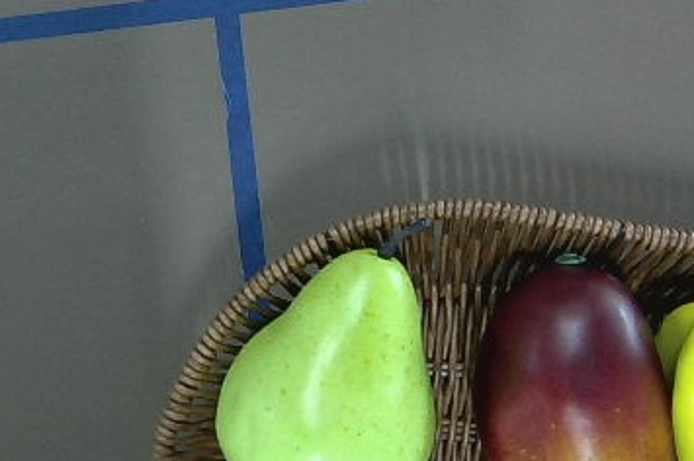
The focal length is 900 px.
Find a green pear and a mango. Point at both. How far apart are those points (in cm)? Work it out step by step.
Green pear: at (329, 393), depth ≈ 29.2 cm
Mango: at (581, 432), depth ≈ 29.5 cm
Offset in the image plane ≈ 8.4 cm
Depth offset = 29.5 - 29.2 = 0.3 cm
Total distance = √(offset in the image plane² + depth offset²) = √(8.4² + 0.3²) = 8.4 cm
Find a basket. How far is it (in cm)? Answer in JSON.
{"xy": [456, 227], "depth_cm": 32.4}
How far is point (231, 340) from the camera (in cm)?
33.3
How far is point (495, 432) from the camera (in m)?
0.31
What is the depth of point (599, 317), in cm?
30.5
